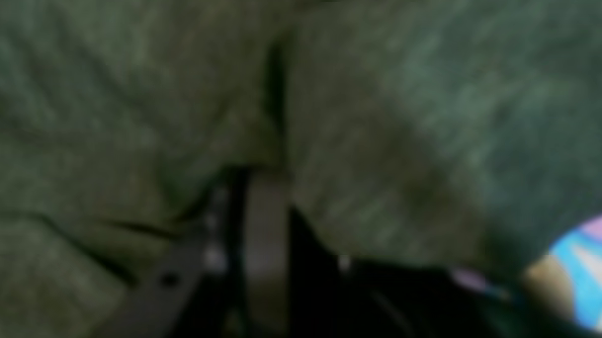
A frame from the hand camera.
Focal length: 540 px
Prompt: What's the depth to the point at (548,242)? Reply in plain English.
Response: It's 8.7 centimeters away.

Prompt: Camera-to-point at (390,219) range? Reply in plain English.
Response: 8.6 centimeters.

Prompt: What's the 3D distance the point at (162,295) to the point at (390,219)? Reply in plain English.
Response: I get 3.7 centimeters.

